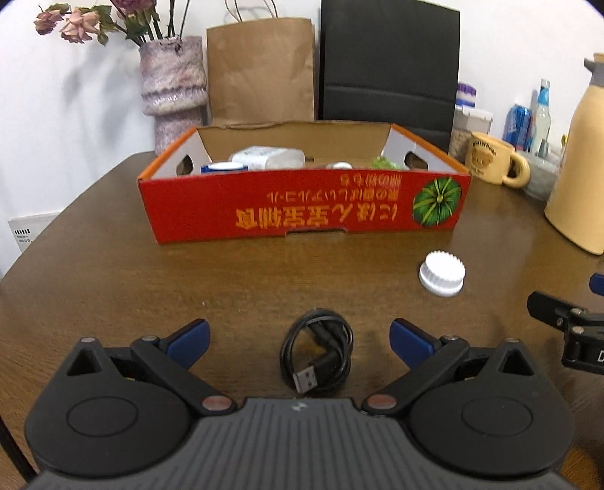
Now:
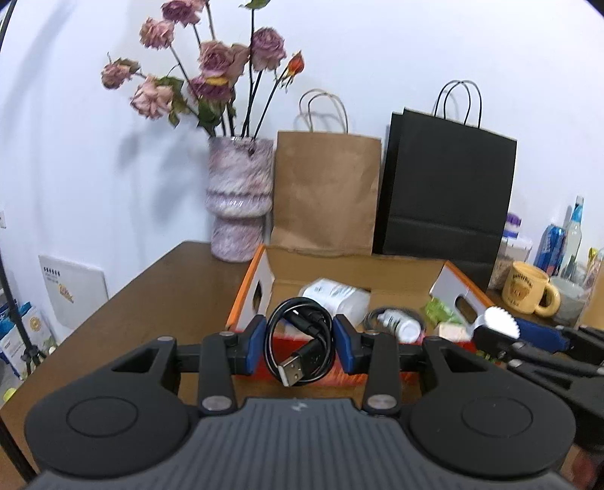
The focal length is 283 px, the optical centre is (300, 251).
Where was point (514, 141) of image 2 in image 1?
[457, 12]
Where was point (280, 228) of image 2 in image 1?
[219, 118]
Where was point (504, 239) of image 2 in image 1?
[458, 107]
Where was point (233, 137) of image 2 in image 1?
[159, 39]
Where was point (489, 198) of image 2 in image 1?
[435, 64]
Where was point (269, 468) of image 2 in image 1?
on the gripper
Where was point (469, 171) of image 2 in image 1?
[407, 38]
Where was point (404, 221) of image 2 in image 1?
[342, 88]
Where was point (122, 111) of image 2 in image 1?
[59, 52]
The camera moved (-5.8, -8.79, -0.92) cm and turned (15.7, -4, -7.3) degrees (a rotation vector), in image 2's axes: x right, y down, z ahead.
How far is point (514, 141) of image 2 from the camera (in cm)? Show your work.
In image 1: (457, 12)
Lens distortion: too large to triangulate
Depth ≈ 40.2 cm
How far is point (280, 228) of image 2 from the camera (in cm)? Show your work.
In image 1: (219, 118)
Lens distortion: too large to triangulate
Depth ≈ 58.0 cm
